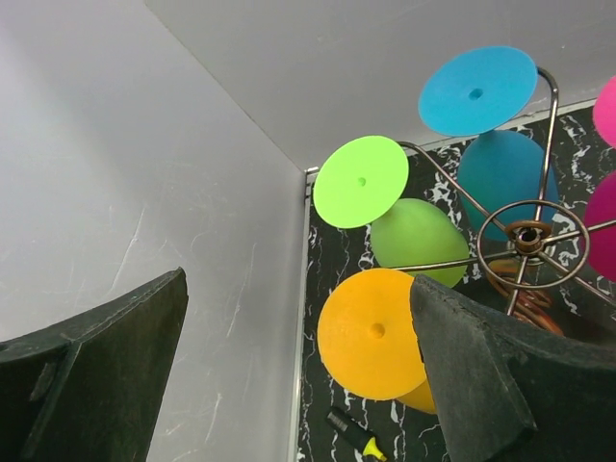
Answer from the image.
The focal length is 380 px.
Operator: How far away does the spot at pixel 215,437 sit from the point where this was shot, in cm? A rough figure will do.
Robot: about 48 cm
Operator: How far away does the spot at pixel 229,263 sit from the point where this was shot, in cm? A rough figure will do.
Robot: about 55 cm
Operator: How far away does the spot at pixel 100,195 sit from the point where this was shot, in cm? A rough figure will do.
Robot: about 39 cm
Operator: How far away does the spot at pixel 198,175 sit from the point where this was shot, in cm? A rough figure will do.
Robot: about 53 cm
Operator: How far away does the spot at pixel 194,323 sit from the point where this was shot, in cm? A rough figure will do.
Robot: about 48 cm
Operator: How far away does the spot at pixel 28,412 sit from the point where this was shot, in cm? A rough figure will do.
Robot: about 6 cm
